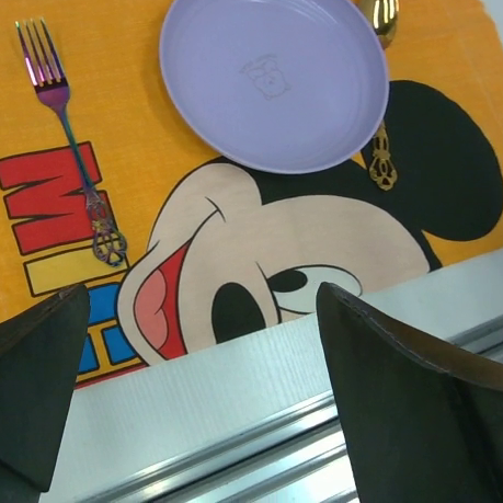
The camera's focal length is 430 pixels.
What's the fingertip-to-target distance if the target is the purple plate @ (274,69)?
[A] 4 inches
[B] 3 inches
[C] 12 inches
[D] 7 inches
C

How far does the fork @ (43,64) sit to either side of the jaws?
[A] left: 5 inches
[B] right: 5 inches
A

Which is closer to the gripper's jaws: the placemat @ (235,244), or the gold spoon?
[A] the gold spoon
[B] the placemat
B

What depth would a depth sensor at the camera report for the fork @ (43,64)?
[A] 14 inches
[B] 9 inches
[C] 31 inches
[D] 20 inches
A

